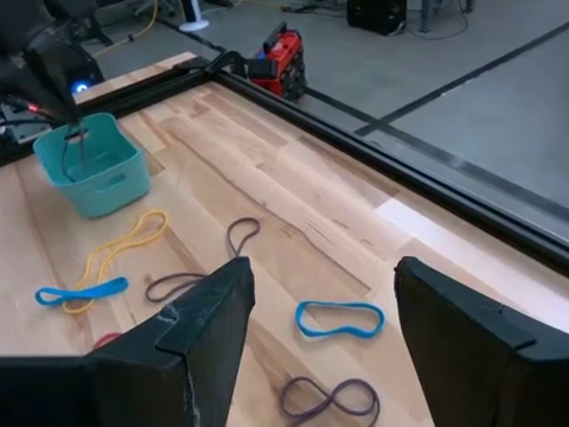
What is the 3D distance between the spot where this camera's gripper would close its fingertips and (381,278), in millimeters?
248

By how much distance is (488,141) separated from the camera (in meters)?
1.90

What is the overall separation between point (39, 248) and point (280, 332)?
0.30 metres

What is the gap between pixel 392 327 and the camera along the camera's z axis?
0.30 meters

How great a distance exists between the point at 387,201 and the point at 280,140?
0.613ft

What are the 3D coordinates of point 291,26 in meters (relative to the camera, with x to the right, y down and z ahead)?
(0.064, -1.786, 3.664)

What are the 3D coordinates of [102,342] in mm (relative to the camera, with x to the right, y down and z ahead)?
(-156, 110, 331)

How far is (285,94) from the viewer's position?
7.224 ft

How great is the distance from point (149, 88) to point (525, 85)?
2.38 m

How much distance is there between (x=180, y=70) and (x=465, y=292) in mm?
743

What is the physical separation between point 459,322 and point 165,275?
341 mm

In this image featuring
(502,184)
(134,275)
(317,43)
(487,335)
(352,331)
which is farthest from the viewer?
(317,43)

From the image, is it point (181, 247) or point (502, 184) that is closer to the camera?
point (181, 247)

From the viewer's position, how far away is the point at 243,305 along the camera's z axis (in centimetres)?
9.4

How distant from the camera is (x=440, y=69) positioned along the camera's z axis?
2569mm

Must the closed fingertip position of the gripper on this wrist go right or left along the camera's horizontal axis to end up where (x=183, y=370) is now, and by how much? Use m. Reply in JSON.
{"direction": "left", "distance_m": 0.027}

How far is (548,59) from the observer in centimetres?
247.7

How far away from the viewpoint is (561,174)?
165.4 cm

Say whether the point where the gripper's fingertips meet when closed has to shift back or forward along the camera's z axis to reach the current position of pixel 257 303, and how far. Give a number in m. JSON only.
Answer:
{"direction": "forward", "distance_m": 0.232}

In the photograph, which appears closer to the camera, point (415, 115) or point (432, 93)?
point (415, 115)

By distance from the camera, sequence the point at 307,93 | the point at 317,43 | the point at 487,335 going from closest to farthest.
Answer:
the point at 487,335 → the point at 307,93 → the point at 317,43

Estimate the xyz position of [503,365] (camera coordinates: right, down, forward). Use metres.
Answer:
(0.036, 0.025, 0.061)

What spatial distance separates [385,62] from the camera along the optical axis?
2767mm

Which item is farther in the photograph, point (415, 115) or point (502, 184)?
point (415, 115)

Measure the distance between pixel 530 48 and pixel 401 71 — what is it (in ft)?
3.11

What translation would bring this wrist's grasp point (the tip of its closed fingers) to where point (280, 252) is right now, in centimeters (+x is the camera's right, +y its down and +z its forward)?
(-1.7, 2.0, 27.2)

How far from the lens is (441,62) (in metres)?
2.66
